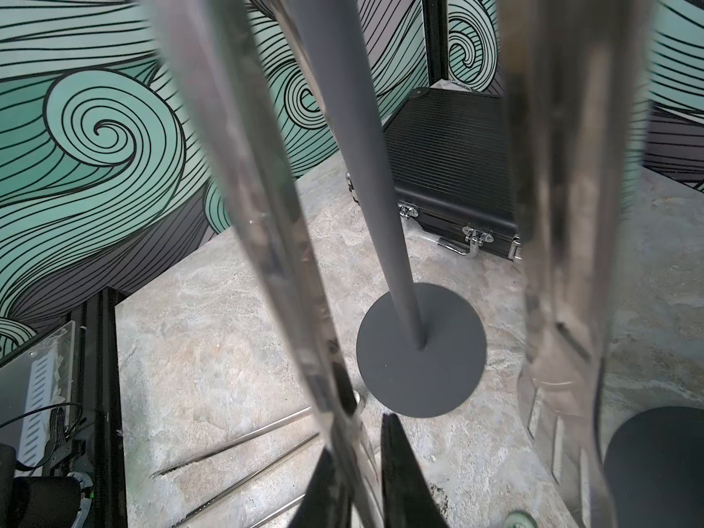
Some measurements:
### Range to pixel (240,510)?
Approx. 29.3 cm

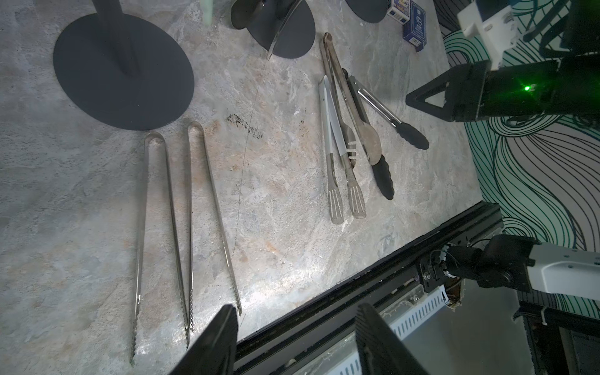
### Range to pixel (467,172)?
Approx. 58.6 cm

